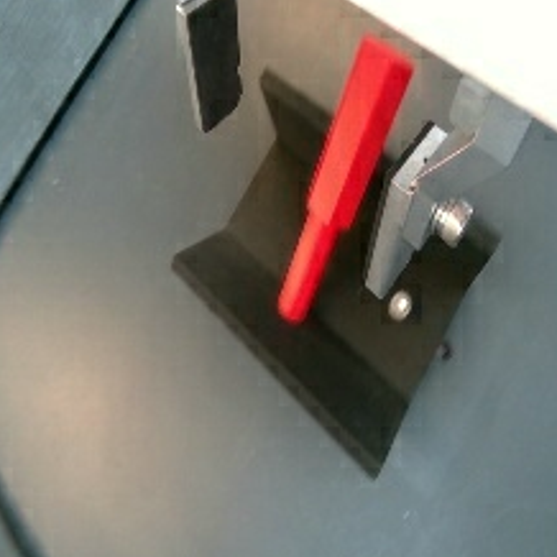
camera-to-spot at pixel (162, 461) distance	21.8 cm
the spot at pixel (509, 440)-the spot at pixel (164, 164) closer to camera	the spot at pixel (509, 440)
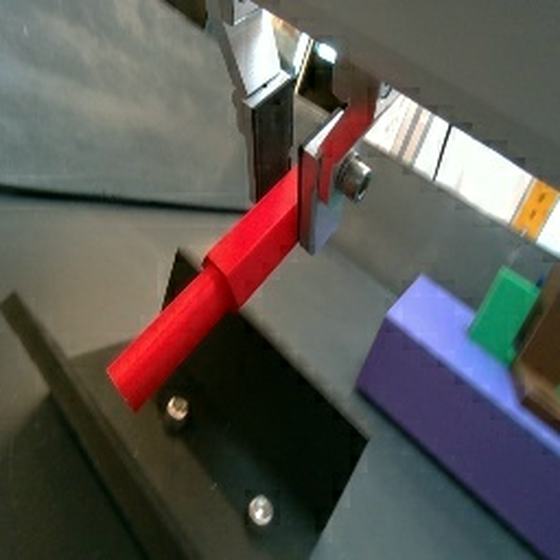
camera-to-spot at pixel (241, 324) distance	16.5 cm
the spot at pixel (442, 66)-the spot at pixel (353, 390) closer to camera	the spot at pixel (442, 66)
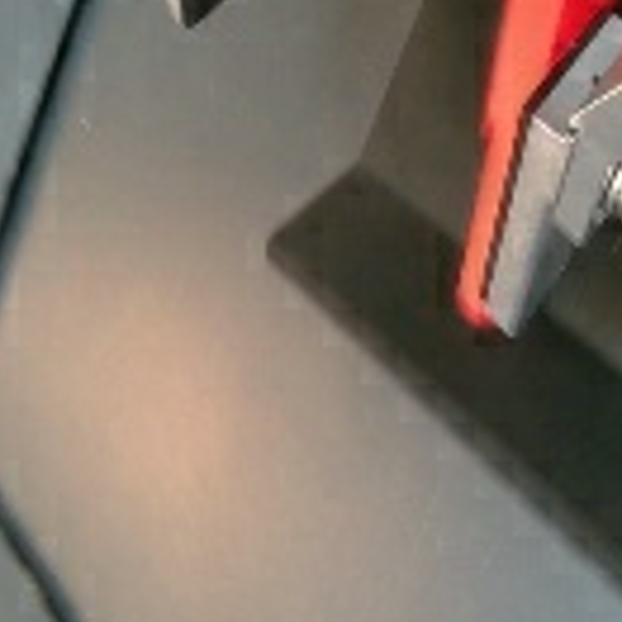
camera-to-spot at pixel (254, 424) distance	25.8 cm
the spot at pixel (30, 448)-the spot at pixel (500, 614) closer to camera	the spot at pixel (500, 614)
